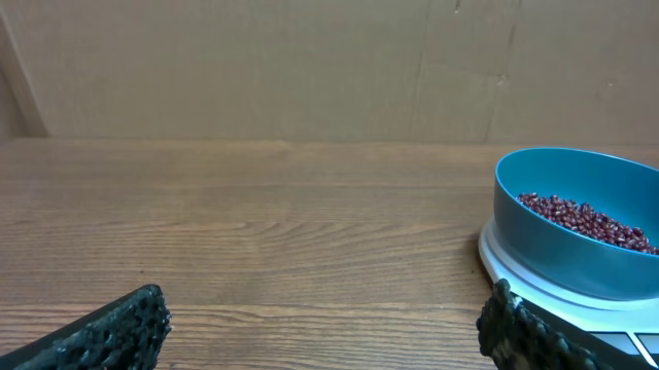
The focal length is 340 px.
| planar gripper move to the scale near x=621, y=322 (millimetres) | right by 226, down by 136 |
| the blue bowl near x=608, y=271 left or right of hand | right |
| forward TCP travel left to the blue bowl (millimetres) | 110 |
